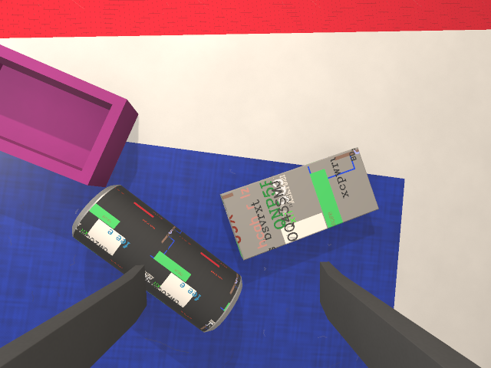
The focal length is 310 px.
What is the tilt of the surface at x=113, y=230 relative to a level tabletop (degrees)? 3°
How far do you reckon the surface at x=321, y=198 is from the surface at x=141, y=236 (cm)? 15.7 cm
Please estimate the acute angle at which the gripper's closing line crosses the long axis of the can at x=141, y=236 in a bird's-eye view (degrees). 39°
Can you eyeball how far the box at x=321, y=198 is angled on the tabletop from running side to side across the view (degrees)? 19°
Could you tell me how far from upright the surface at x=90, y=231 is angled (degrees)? 68°
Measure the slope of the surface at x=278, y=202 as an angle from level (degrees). 0°
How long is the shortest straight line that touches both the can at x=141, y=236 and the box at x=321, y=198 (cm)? 1.2 cm
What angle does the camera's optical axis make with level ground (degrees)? 82°
